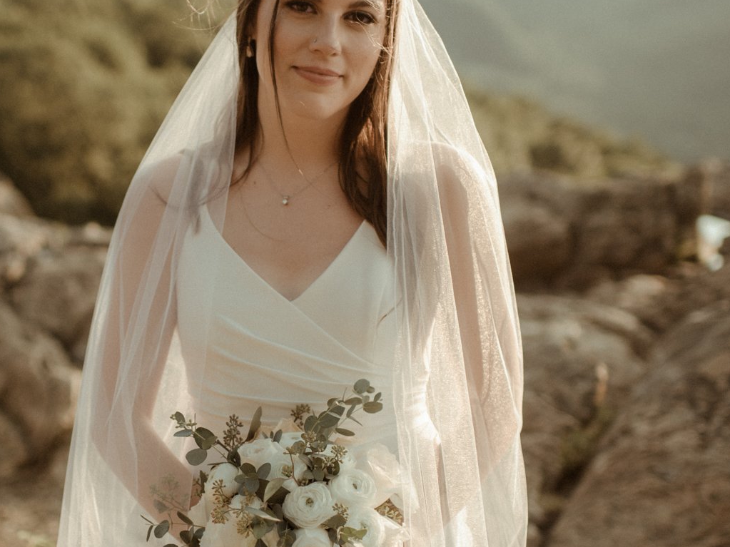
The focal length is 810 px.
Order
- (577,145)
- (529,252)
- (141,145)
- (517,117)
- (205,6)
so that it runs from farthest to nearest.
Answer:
1. (517,117)
2. (577,145)
3. (141,145)
4. (529,252)
5. (205,6)

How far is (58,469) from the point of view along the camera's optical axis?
579 cm

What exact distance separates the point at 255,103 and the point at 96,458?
1.24 meters

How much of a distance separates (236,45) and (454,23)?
64.2m

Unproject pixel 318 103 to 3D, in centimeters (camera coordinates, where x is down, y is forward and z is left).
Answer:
(-48, 234, 14)

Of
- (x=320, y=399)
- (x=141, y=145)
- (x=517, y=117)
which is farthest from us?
(x=517, y=117)

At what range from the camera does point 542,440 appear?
15.0 ft

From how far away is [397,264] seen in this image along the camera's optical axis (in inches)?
92.2

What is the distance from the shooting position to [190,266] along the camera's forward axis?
2.34 m

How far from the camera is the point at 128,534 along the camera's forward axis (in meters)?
2.36

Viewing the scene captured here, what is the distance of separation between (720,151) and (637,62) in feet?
59.8

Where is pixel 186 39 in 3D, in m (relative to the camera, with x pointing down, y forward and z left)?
(-7.90, 27.30, 6.07)

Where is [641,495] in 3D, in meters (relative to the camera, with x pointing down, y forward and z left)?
(1.00, 3.77, -1.23)

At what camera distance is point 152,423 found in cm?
244

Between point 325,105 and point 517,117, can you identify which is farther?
point 517,117

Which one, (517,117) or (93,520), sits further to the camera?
(517,117)

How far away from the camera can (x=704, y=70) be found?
55539 millimetres

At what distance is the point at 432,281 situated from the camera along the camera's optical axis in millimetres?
2372

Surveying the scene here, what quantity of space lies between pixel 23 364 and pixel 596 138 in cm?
2753

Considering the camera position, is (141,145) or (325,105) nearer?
(325,105)

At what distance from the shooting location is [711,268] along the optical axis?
23.3 ft

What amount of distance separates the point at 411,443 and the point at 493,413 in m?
0.35

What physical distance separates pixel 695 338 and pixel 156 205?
3.40m
